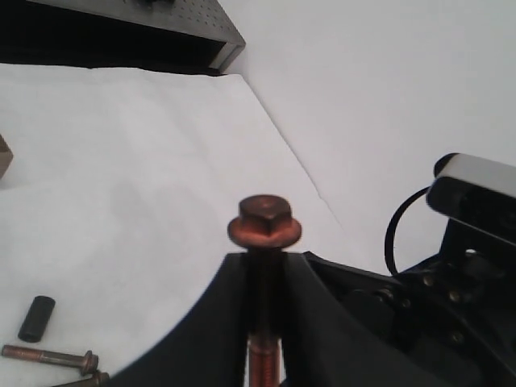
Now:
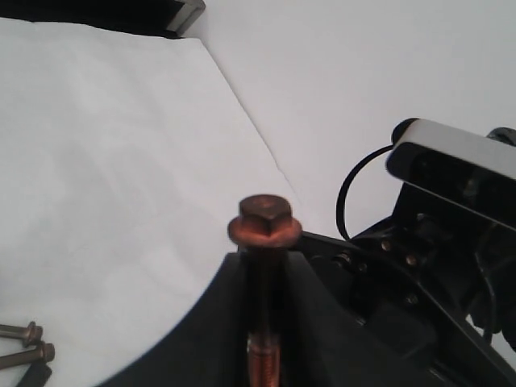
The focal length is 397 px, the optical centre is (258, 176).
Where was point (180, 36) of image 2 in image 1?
[222, 73]
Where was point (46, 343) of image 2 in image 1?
[101, 372]
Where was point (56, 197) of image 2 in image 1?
[111, 229]
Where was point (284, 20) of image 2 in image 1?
[321, 52]
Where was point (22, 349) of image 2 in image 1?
[80, 378]
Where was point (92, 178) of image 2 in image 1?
[143, 211]
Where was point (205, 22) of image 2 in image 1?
[246, 58]
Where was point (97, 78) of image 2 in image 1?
[146, 117]
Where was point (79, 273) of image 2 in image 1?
[131, 303]
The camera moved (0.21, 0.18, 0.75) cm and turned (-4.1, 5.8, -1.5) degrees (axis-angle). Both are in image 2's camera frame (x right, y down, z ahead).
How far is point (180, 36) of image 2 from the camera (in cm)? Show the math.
Same point in image 1: (222, 73)
Lens distortion: small
Without the rotation = (222, 73) rotated by (4.1, -5.8, 1.5) degrees = (183, 39)
Disparity in x = 183 - 180 = 3 px, too small to triangulate
Depth by eye ≈ 79.3 cm
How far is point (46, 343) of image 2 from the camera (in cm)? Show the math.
Same point in image 1: (101, 372)
Lens distortion: small
Without the rotation = (101, 372) rotated by (4.1, -5.8, 1.5) degrees = (54, 341)
Disparity in x = 54 - 46 = 8 px, too small to triangulate
Depth by eye ≈ 32.9 cm
